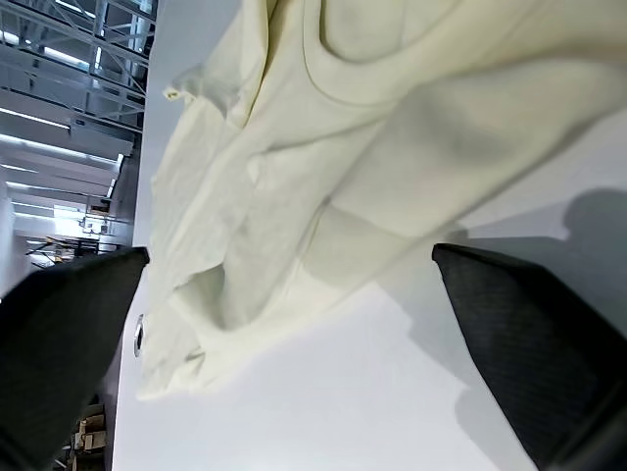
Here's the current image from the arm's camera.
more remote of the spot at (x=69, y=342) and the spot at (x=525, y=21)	spot at (x=525, y=21)
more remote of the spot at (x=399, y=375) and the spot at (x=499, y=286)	spot at (x=399, y=375)
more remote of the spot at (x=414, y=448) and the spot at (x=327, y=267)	spot at (x=327, y=267)
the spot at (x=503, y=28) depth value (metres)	0.094
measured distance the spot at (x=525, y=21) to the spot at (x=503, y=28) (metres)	0.006
